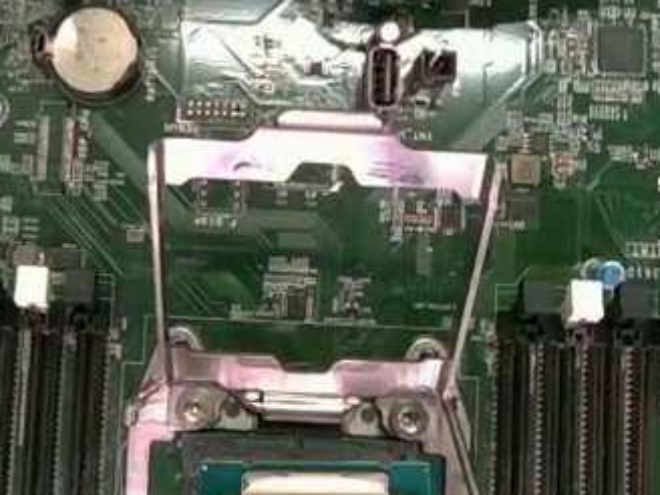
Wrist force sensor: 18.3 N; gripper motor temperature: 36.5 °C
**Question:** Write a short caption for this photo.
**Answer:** An open metal CPU socket frame on a green circuit board, with memory slots on both sides.

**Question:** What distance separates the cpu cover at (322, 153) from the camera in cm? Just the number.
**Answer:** 13.7

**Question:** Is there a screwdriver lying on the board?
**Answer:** No, there is no screwdriver on the board.

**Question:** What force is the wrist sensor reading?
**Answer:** The wrist force sensor reads 18.3 N.

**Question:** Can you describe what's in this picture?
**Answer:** It shows a green computer motherboard from above, with a raised metal frame over a processor socket, dark memory slots at the left and right, and a round coin-cell battery near the top left.

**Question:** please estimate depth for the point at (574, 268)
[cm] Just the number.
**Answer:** 18.7

